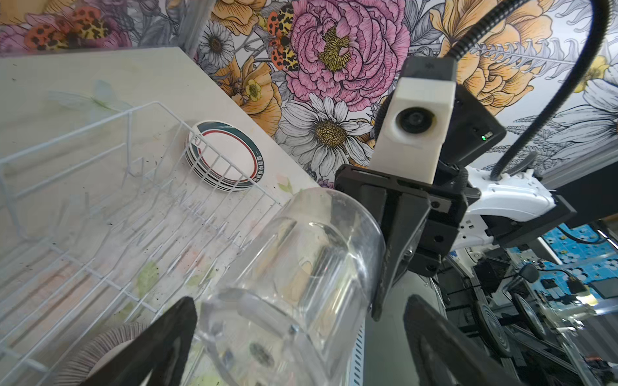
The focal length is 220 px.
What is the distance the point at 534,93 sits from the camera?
554mm

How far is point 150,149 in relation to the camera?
0.42m

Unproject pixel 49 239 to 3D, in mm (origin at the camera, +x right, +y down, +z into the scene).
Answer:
(-328, 55, 268)

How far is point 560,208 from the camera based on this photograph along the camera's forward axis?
35.9 centimetres

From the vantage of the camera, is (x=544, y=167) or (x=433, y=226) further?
(x=544, y=167)

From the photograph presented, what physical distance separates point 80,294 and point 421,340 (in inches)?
14.67

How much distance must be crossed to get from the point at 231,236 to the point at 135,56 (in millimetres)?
474

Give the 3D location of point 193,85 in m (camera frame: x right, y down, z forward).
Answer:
(-0.323, -0.279, 0.591)

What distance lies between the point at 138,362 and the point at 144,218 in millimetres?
360

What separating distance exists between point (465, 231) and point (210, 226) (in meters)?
0.50

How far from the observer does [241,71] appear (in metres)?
0.70

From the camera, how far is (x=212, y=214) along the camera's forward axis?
43.5 cm

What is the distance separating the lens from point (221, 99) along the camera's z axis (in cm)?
64.5

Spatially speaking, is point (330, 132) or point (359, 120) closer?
point (359, 120)

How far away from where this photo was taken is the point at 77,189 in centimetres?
31.0

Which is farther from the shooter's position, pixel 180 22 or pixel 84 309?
pixel 180 22

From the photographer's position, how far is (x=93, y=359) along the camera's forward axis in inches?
8.13
